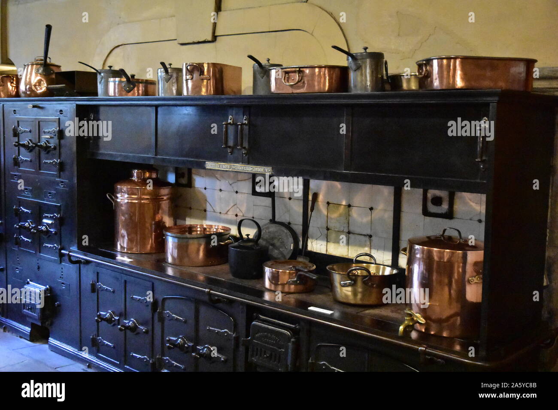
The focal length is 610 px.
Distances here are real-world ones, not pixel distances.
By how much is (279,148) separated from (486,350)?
1526 mm

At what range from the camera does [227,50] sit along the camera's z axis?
4457 millimetres

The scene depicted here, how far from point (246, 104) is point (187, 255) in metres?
1.21

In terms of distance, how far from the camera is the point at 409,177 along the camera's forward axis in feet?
9.39

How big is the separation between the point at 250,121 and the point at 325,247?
3.22ft

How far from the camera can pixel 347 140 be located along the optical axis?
3.10 m

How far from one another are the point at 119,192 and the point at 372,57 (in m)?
2.36

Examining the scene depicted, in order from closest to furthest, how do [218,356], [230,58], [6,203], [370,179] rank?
[370,179]
[218,356]
[230,58]
[6,203]

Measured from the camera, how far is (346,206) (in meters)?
3.82

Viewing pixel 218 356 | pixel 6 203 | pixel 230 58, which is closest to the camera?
pixel 218 356

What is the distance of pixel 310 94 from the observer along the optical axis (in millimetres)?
3150

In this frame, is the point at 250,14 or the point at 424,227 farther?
the point at 250,14

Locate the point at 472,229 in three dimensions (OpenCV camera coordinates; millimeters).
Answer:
(1048, 134, 3287)

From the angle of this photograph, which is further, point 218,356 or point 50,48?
point 50,48

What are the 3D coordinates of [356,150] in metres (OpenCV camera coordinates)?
(0.40, -0.28, 3.08)

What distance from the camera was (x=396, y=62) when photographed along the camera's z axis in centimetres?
357

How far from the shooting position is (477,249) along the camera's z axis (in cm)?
288

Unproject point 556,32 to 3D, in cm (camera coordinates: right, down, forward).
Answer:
(138, -86, 302)

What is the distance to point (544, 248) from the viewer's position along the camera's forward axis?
3.17 m

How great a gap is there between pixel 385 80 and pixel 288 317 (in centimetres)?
139

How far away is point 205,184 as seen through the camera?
4.71 metres

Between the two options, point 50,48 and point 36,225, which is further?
point 50,48

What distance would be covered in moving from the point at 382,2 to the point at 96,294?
2858 mm
